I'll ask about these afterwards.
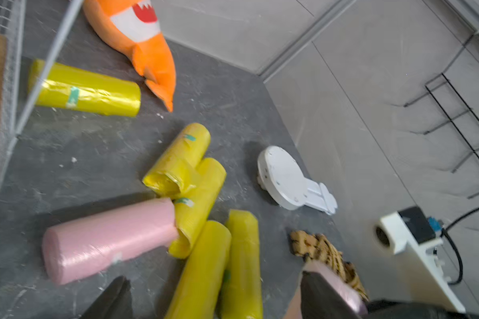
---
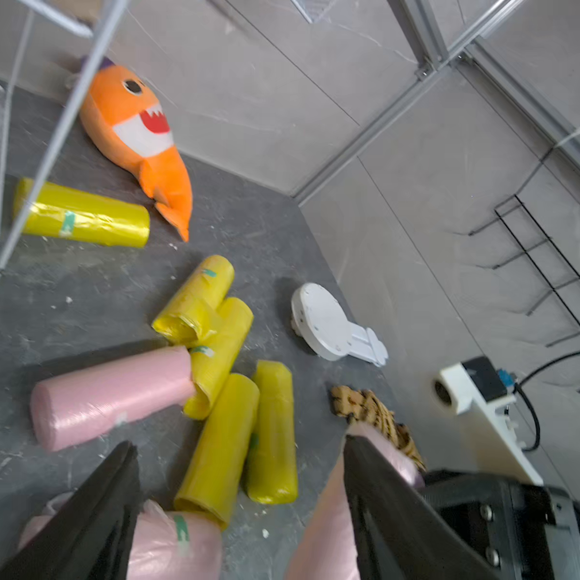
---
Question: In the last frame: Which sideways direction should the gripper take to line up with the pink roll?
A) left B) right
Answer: A)

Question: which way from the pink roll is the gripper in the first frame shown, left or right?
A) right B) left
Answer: A)

